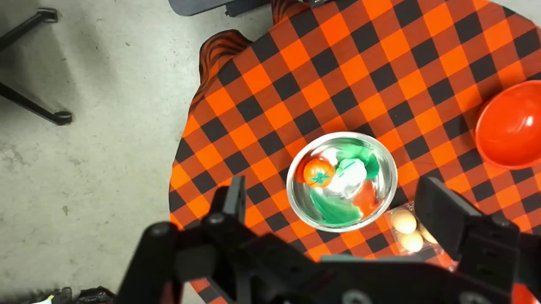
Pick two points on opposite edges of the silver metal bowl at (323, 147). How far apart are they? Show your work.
Actual span ≈ 19.7 cm
Opposite edges: (286, 181), (397, 181)
Span in pixels = 397 − 286 = 111 px
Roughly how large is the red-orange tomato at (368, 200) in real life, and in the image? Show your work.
Actual span ≈ 4.7 cm
Opposite edges: (360, 189), (375, 209)
Span in pixels = √((375 − 360)² + (209 − 189)²) = 25 px
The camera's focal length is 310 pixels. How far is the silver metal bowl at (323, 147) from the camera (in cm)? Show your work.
Depth = focal length × actual span / span in pixels = 310 × 19.7 / 111 = 55.0 cm
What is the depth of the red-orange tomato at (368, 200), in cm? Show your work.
Depth = focal length × actual span / span in pixels = 310 × 4.7 / 25 = 58.3 cm
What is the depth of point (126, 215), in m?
1.561
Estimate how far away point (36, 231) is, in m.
1.591
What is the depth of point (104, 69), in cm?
131.9
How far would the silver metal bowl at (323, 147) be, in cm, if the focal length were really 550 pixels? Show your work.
Depth = focal length × actual span / span in pixels = 550 × 19.7 / 111 = 97.6 cm
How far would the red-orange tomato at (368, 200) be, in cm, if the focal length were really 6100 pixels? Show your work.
Depth = focal length × actual span / span in pixels = 6100 × 4.7 / 25 = 1146.8 cm
